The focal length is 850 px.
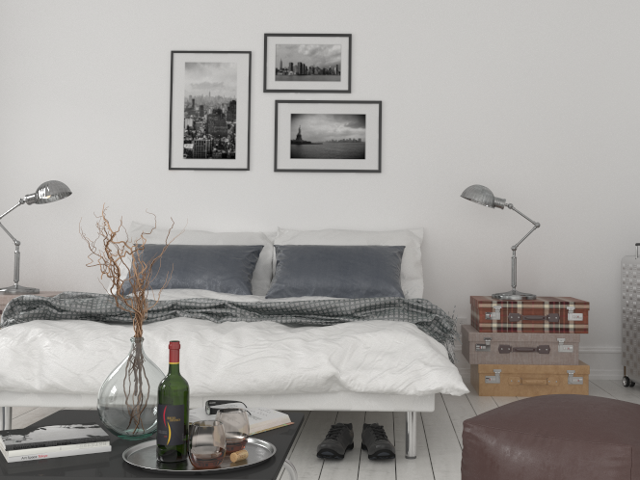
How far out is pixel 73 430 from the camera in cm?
242

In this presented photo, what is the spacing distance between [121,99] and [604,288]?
3.49m

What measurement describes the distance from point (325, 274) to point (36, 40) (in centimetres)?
265

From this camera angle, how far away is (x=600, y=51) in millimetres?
5616

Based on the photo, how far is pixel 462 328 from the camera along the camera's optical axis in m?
5.38

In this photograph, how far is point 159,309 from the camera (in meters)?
3.94

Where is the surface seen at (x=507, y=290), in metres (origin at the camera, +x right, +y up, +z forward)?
(1.25, -0.34, 5.65)

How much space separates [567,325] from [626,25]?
2.15 meters

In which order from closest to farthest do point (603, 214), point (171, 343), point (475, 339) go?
point (171, 343) → point (475, 339) → point (603, 214)

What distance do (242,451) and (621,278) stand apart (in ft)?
12.3

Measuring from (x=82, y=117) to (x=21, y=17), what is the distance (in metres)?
0.80

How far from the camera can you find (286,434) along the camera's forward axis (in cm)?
254

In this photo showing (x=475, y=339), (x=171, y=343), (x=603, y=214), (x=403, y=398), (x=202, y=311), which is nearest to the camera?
(x=171, y=343)

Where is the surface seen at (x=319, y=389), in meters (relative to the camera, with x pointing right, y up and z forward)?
(0.00, -0.59, 3.40)

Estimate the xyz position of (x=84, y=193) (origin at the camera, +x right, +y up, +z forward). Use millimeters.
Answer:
(-1586, 318, 5876)

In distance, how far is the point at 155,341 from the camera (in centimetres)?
352

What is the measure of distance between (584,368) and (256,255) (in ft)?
6.86

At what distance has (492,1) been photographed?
567cm

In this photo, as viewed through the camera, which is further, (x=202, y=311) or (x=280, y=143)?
(x=280, y=143)

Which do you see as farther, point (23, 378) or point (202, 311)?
point (202, 311)

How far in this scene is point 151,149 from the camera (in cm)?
584

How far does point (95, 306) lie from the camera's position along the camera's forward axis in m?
3.93

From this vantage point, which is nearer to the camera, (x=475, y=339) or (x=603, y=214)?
(x=475, y=339)
